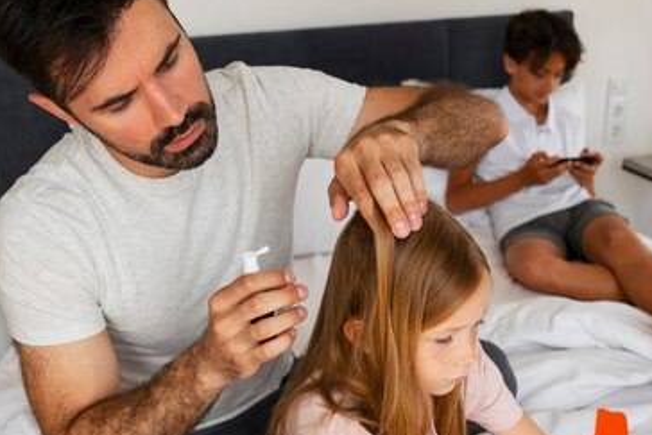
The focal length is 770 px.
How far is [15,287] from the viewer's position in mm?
1058

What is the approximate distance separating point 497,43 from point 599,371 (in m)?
1.22

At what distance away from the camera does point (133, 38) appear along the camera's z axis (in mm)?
980

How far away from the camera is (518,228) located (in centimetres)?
206

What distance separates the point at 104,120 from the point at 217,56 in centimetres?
109

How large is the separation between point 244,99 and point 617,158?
5.90ft

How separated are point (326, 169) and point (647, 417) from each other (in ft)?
3.29

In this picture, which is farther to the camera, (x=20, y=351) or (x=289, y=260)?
(x=289, y=260)

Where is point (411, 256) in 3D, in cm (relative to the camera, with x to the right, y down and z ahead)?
(10, 5, 92)

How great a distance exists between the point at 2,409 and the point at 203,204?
616mm

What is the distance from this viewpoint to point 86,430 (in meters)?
1.02

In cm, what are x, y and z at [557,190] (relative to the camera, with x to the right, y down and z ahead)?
(65, -7, 215)

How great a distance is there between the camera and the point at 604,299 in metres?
1.80

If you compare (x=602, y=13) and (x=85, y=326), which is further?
(x=602, y=13)

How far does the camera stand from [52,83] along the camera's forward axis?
0.98 meters

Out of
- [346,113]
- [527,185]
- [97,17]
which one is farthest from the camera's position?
[527,185]

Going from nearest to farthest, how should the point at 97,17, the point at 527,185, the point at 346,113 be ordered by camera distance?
the point at 97,17 < the point at 346,113 < the point at 527,185

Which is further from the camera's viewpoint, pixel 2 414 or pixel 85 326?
pixel 2 414

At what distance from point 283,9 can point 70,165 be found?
115 cm

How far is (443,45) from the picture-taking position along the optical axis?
2264mm

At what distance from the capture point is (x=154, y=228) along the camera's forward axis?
1153 millimetres

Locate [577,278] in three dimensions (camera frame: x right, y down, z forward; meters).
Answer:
(0.60, 0.15, 1.81)

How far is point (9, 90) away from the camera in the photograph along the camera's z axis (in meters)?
1.92
